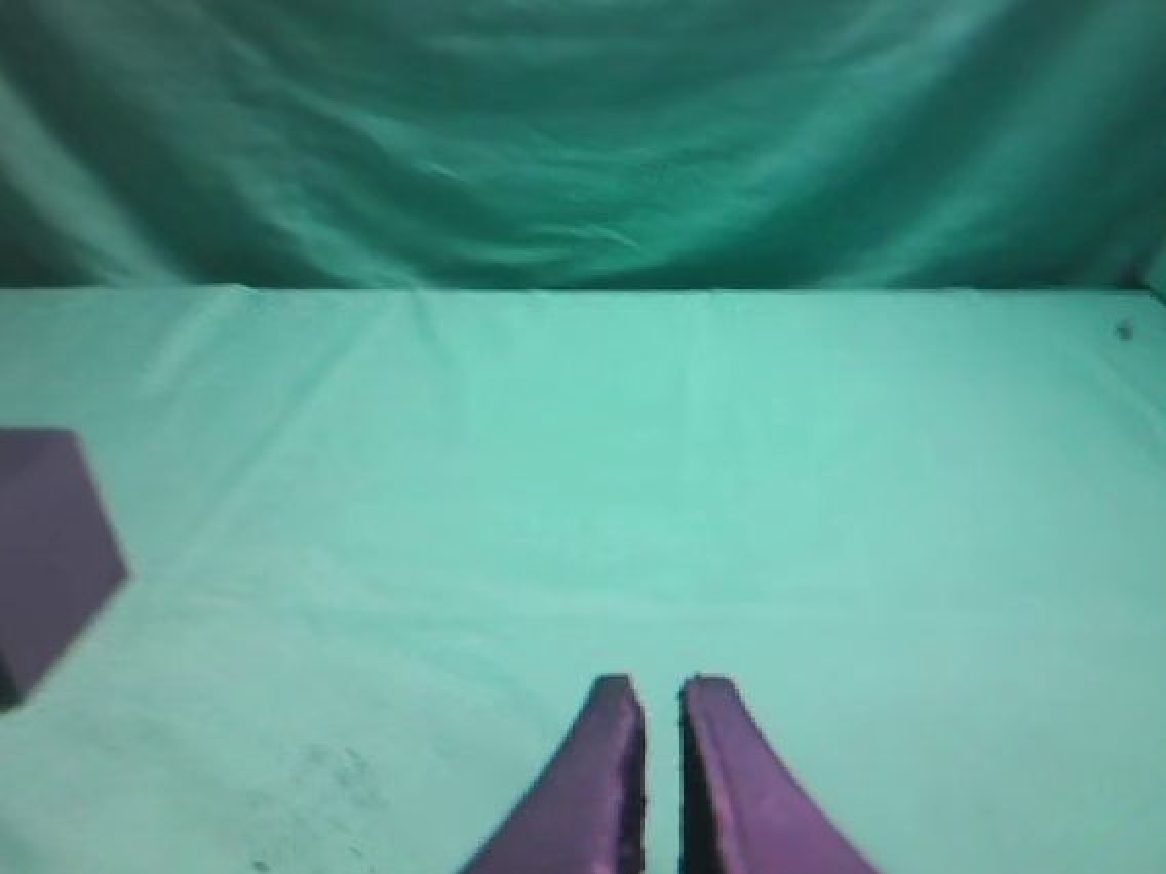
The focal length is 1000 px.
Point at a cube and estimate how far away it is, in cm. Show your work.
Position in the image: (52, 540)
Edge pixels: (63, 431), (63, 653)
Span in pixels = 653 - 431 = 222 px
True span ≈ 9.0 cm
Depth = focal length × true span / span in pixels = 1000 × 9.0 / 222 = 40.5 cm
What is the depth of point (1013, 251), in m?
0.718
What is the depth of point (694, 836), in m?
0.096
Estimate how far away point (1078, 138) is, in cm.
67.5
